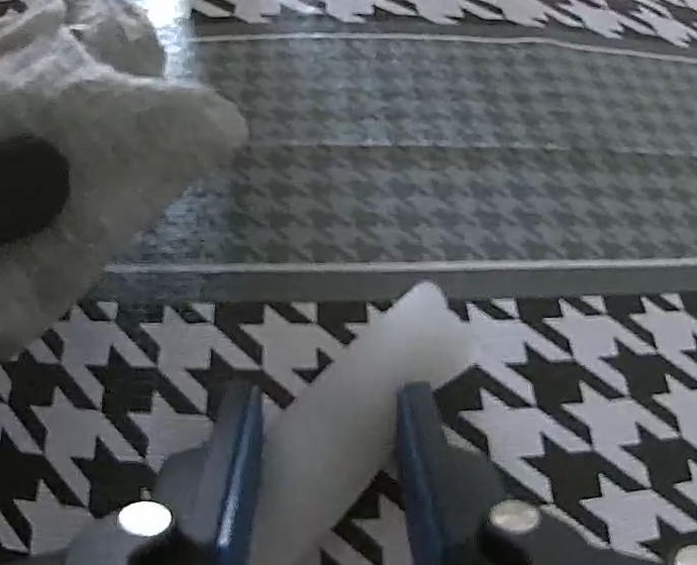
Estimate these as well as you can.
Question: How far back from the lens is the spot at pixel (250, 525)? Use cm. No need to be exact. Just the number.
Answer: 9

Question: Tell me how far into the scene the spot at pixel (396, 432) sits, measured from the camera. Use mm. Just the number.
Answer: 120

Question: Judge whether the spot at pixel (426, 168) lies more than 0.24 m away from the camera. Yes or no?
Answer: No

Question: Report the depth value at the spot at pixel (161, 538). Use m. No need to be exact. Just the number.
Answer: 0.07

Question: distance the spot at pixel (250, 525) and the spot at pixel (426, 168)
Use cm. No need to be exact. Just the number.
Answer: 11

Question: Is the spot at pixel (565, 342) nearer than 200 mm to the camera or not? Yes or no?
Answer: Yes

